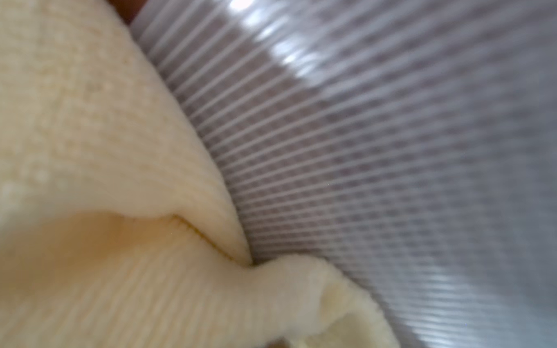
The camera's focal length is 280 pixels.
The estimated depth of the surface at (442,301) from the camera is 8.7 centimetres.
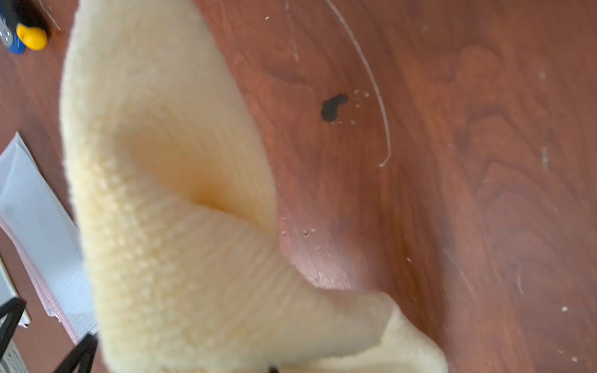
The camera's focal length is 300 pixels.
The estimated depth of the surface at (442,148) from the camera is 17.3 centimetres.
